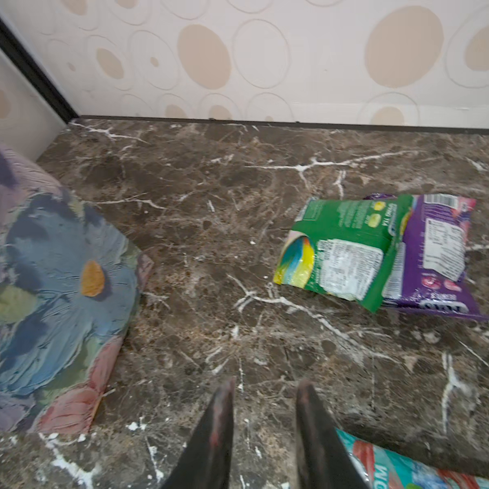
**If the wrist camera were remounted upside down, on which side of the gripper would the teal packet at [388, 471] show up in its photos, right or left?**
Left

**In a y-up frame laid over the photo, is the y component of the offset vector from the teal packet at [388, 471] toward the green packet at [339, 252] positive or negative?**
Positive

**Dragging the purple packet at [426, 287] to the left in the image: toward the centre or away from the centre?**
Toward the centre

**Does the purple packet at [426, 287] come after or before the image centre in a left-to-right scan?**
After

